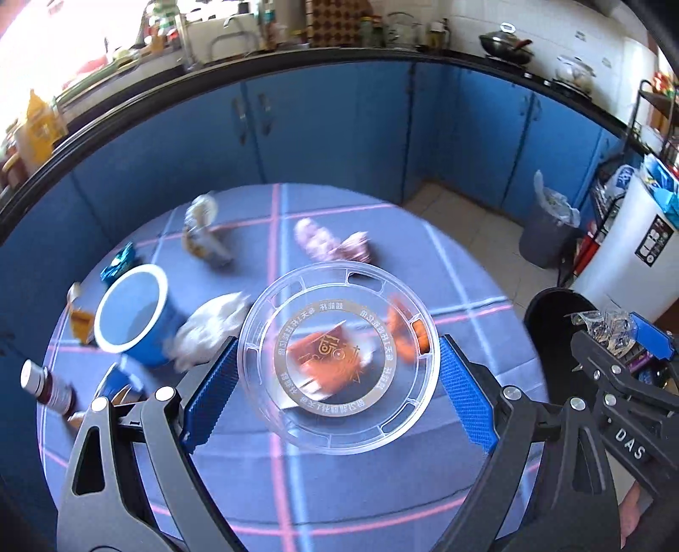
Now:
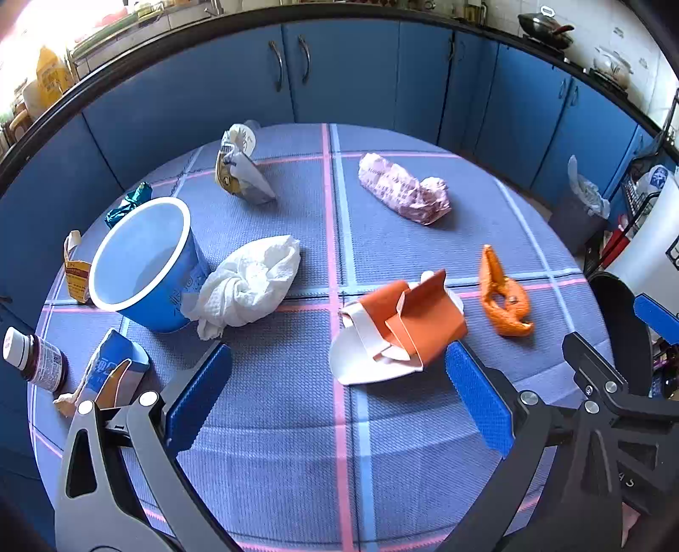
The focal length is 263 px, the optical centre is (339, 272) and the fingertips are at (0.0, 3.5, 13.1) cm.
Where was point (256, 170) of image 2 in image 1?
[216, 239]
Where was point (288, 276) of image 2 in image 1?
[237, 325]
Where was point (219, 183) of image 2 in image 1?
[189, 249]
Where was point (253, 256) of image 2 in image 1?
[213, 311]
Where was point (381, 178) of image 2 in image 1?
[310, 240]
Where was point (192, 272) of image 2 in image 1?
[170, 323]
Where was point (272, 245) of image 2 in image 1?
[226, 302]
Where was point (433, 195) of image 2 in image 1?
[352, 251]
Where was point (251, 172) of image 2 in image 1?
[211, 242]
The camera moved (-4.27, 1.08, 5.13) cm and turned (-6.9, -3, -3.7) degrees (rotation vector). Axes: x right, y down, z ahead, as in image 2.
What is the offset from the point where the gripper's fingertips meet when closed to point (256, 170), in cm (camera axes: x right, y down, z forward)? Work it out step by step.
Match in image 1: (216, 239)
Lens distortion: too large to triangulate
Depth by eye ≈ 18.1 cm
Right of the camera ≈ -6.2 cm
Down from the camera ≈ -7.7 cm
From the fingertips = (right, down, depth) − fingertips = (-6.2, -7.7, 18.1) − (0.0, 3.5, 13.1) = (-6.2, -11.2, 5.0) cm
If I closed now, would that point be between the fingertips? no
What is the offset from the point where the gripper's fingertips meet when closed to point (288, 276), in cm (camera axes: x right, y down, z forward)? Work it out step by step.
Match in image 1: (237, 325)
Lens distortion: too large to triangulate
Depth by eye ≈ 15.3 cm
Right of the camera = (x − centre x) × depth ÷ focal length = (288 − 339) × 15.3 ÷ 263 = -3.0 cm
Down from the camera = (y − centre y) × depth ÷ focal length = (276 − 272) × 15.3 ÷ 263 = 0.2 cm
From the fingertips = (right, down, depth) − fingertips = (-3.0, 0.2, 15.3) − (0.0, 3.5, 13.1) = (-3.0, -3.3, 2.2) cm
If I closed now, would that point be between the fingertips? no
